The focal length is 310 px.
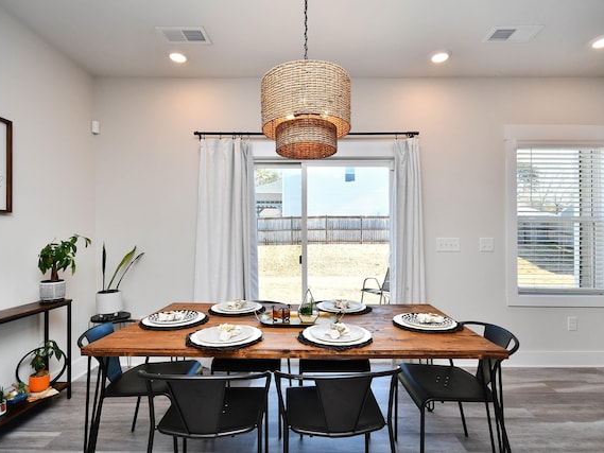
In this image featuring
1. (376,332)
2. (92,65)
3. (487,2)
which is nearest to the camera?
(376,332)

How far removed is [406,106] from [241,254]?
2153 millimetres

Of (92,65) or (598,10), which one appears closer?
(598,10)

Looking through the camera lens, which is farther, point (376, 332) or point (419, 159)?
point (419, 159)

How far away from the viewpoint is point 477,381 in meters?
1.73

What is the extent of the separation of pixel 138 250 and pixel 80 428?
1.48m

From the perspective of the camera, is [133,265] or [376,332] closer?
[376,332]

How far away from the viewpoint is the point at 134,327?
1746 mm

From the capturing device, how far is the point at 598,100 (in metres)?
2.95

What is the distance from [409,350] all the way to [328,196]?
6.39 feet

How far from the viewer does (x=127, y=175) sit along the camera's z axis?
10.0ft

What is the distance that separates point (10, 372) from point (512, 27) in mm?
4365

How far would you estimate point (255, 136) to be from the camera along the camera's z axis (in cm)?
301

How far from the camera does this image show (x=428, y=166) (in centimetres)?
300

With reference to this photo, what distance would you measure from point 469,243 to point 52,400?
147 inches

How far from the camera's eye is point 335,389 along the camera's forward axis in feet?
4.17

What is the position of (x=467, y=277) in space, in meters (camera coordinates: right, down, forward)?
(1.62, 0.50, 2.98)

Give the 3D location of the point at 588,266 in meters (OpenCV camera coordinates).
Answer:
(2.81, 0.40, 2.97)

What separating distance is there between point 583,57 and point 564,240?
1.64 metres

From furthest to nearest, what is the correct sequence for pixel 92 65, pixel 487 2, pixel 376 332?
pixel 92 65, pixel 487 2, pixel 376 332

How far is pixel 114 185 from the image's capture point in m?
3.06

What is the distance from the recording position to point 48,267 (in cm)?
221

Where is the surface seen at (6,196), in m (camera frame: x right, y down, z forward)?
(-2.03, -0.20, 2.16)
